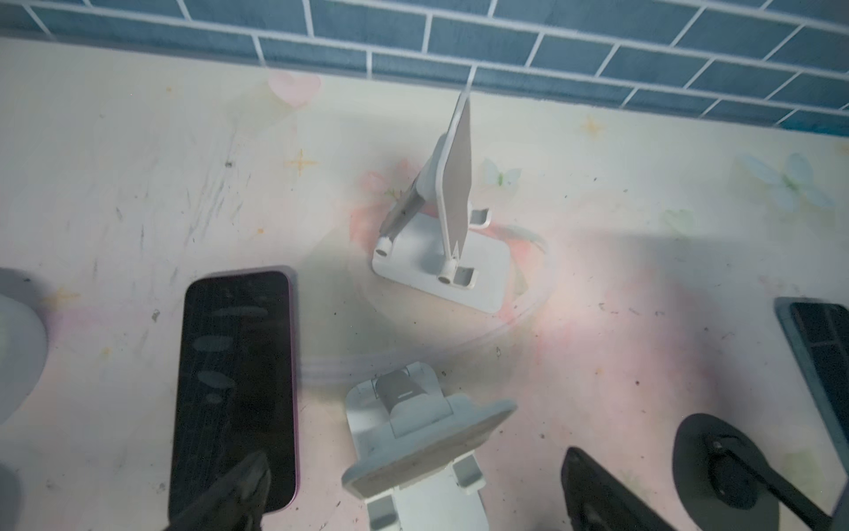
The white folding stand @ (x=420, y=255) sits 174 millimeters from the gripper's fingertips.
The phone @ (x=234, y=419) is positioned to the gripper's left.
The forward distance from the fingertips along the gripper's axis to the phone @ (x=234, y=419) is 76 millimeters.
